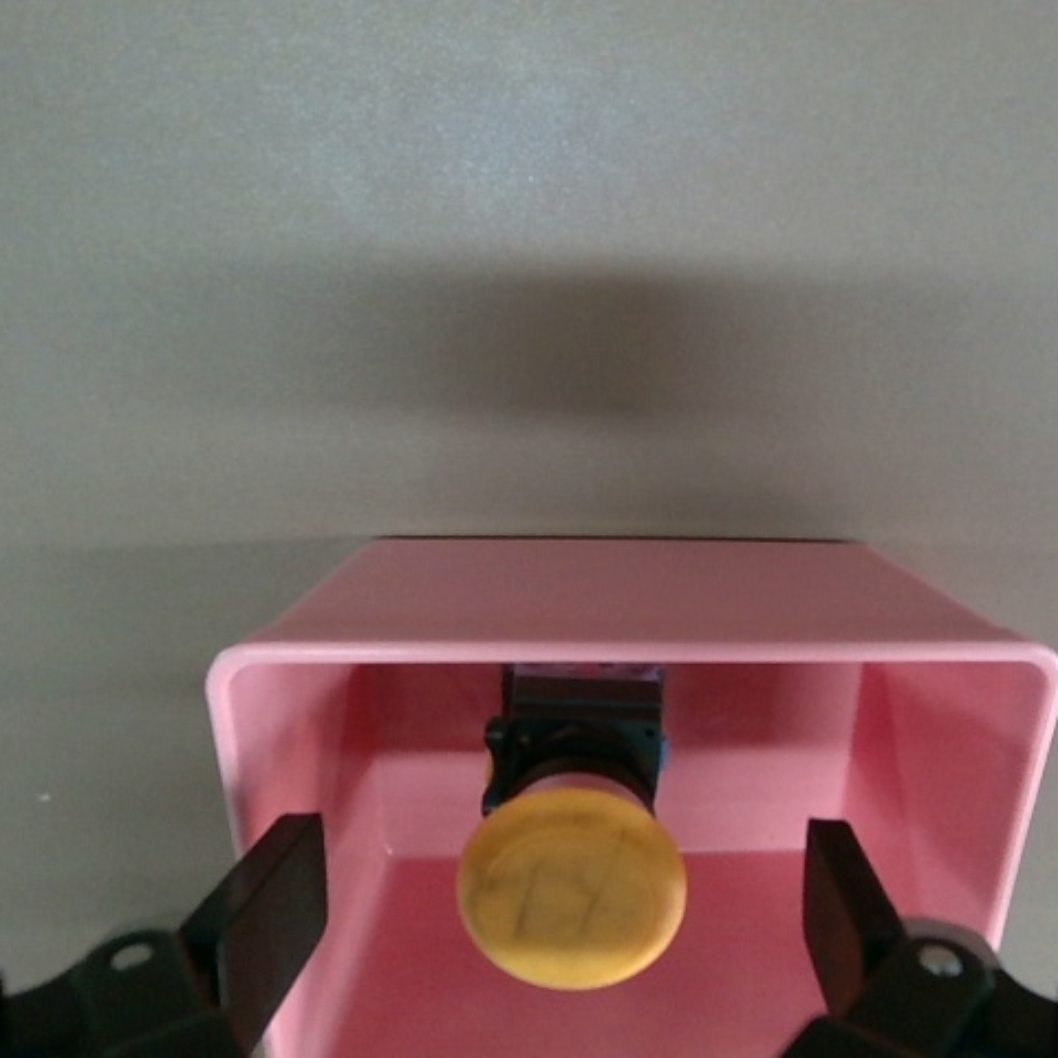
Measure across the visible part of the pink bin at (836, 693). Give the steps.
Real span: about 14.1 cm
Opposite edges: (228, 799), (1032, 799)
Span in pixels = 1032 - 228 = 804 px
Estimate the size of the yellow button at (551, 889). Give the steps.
Real span: about 3.7 cm
Opposite edges: (457, 889), (684, 889)
Span in pixels = 684 - 457 = 227 px
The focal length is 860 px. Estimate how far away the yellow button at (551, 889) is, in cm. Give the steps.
Depth = focal length * real span / span in pixels = 860 * 3.7 / 227 = 14.0 cm
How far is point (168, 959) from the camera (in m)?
0.106
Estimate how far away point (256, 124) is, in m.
0.170
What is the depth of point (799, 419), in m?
0.200
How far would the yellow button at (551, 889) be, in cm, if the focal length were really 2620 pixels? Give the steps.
Depth = focal length * real span / span in pixels = 2620 * 3.7 / 227 = 42.7 cm
